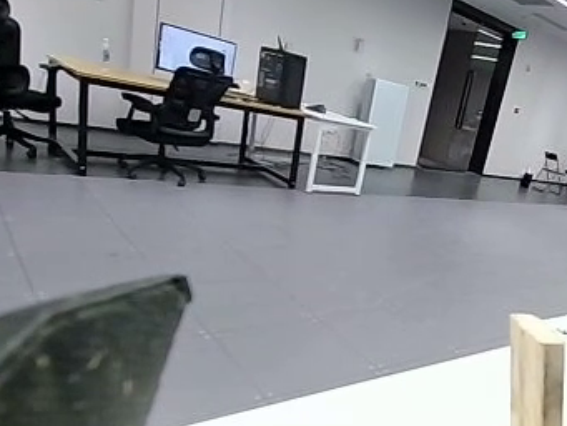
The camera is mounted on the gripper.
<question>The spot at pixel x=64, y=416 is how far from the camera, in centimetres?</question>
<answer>7.0 cm.</answer>
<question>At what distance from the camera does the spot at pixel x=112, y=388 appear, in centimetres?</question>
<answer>Looks like 7.9 cm.</answer>
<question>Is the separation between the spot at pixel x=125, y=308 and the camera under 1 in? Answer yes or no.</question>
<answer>No.</answer>
